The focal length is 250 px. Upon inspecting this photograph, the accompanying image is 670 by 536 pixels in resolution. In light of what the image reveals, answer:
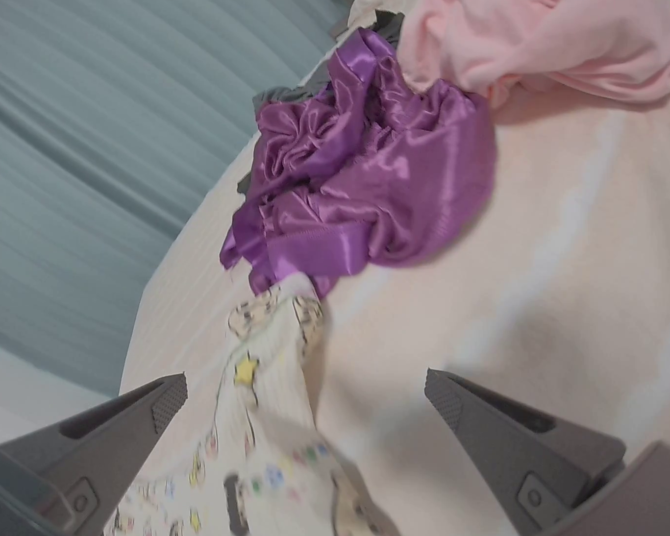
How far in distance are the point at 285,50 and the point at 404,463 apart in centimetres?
150.9

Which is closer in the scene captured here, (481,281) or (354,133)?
(481,281)

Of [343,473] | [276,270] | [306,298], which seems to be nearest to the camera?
[343,473]

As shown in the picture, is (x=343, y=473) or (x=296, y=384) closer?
(x=343, y=473)

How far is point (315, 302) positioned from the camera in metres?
0.169

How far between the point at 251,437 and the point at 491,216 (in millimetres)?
190

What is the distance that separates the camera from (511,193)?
0.130m

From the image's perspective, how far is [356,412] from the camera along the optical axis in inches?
5.12

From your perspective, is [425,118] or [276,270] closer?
[425,118]

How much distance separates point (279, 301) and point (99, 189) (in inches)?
53.83

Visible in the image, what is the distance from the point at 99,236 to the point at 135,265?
25.6 centimetres

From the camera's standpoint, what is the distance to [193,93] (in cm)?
90.5

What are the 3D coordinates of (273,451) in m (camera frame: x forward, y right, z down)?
(0.119, -0.030, 0.101)

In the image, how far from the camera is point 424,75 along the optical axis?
0.159 meters

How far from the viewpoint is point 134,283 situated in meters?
1.183

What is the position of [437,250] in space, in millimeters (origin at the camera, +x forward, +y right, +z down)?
(150, 62, -10)

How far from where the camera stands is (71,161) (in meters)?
0.747

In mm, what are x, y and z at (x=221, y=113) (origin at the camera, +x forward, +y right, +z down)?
(1014, -530, -743)

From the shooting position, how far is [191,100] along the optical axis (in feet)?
3.004

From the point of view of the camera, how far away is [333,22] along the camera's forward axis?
1051 mm

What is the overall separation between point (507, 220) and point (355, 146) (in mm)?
124

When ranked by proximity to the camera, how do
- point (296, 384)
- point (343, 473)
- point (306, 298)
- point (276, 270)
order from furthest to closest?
point (276, 270) → point (306, 298) → point (296, 384) → point (343, 473)

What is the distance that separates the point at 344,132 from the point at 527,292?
0.166 metres
